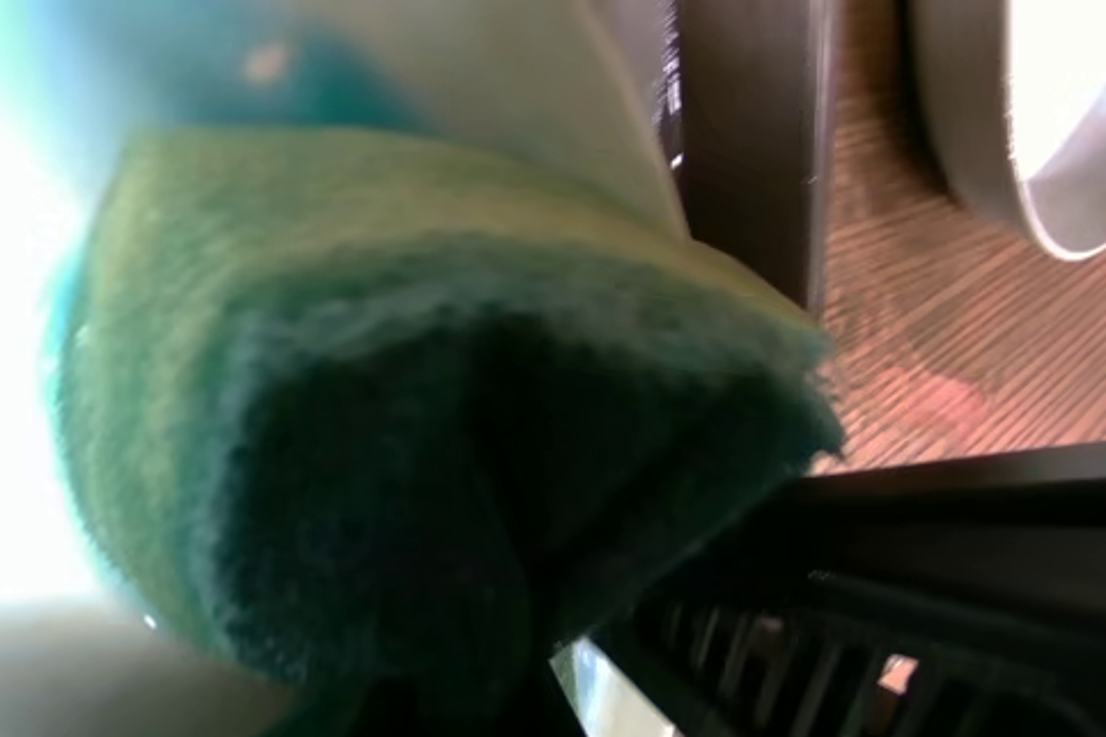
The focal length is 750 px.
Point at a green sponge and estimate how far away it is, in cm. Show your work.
Position in the image: (434, 393)
Opposite edges: (64, 348), (762, 495)
Span in pixels = √((762 - 64)² + (495 - 348)²) = 713 px
Actual span ≈ 8.2 cm
Distance from the camera = focal length × actual span / span in pixels = 750 × 8.2 / 713 = 8.6 cm
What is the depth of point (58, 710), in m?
0.084
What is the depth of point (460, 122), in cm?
9.1
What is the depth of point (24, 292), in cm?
7.1
